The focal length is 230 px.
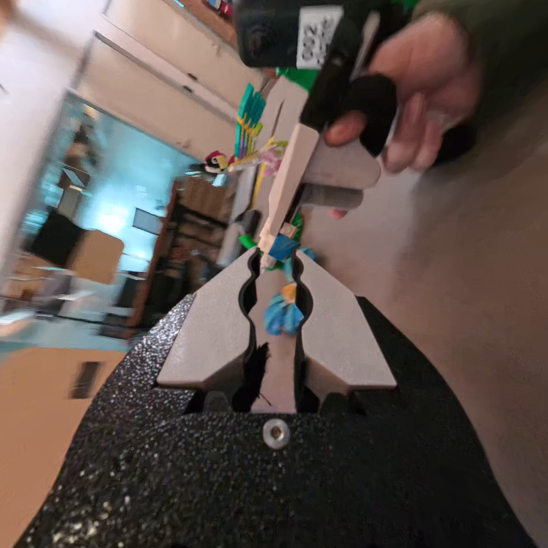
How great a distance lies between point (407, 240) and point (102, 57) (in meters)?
4.99

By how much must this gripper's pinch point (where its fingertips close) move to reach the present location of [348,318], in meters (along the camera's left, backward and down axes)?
(-0.027, 0.068, 0.032)

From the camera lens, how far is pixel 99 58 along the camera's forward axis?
323.0cm

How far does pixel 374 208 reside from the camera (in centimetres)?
23.6

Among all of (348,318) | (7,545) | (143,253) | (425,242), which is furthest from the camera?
(143,253)

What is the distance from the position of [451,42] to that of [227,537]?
22.2cm

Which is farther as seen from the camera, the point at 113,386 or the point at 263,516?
the point at 113,386

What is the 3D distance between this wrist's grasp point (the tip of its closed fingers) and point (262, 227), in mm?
348

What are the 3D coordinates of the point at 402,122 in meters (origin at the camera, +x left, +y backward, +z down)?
(-0.083, -0.148, -0.098)

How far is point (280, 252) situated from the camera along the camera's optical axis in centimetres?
15.1

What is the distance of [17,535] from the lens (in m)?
0.34

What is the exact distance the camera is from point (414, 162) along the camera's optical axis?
0.17m

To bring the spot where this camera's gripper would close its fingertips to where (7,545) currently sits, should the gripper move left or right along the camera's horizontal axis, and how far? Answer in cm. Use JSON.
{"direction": "left", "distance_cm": 39.0}

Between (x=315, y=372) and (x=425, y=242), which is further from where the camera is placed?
(x=425, y=242)

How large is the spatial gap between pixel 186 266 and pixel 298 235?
7.415 ft

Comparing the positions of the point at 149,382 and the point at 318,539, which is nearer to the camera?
the point at 318,539

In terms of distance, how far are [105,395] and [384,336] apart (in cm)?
8.4

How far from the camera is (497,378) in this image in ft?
0.41

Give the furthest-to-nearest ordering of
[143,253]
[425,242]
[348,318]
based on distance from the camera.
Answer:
[143,253] > [425,242] > [348,318]

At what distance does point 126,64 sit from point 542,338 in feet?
16.66

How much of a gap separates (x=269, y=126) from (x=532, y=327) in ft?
2.42

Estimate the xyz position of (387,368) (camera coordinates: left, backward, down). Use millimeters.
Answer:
(-33, -67, 28)

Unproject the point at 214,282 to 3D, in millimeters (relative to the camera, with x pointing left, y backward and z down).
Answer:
(26, -102, 4)

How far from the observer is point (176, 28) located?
370.6 cm

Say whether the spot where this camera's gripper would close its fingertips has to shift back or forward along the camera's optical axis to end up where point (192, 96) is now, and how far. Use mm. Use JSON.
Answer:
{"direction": "forward", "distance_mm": 3687}

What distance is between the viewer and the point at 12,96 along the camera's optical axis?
9.133 feet

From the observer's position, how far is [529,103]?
151 millimetres
